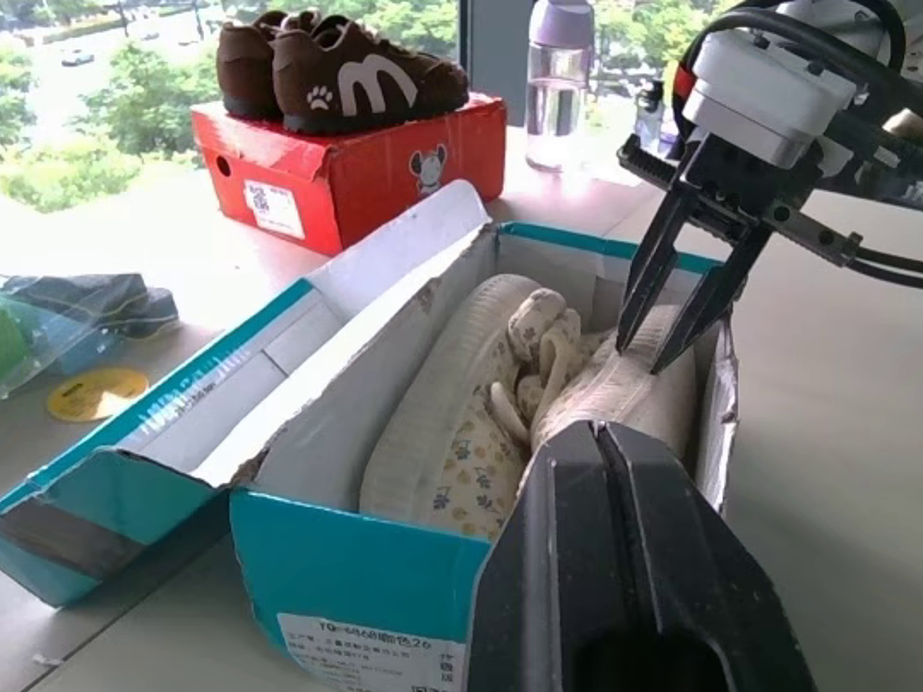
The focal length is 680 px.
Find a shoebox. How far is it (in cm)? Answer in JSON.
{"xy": [319, 192], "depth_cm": 46.1}
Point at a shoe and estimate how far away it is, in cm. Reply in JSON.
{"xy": [345, 81], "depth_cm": 45.6}
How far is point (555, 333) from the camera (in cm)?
28.0
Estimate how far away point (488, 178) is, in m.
0.59
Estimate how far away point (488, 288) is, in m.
0.30
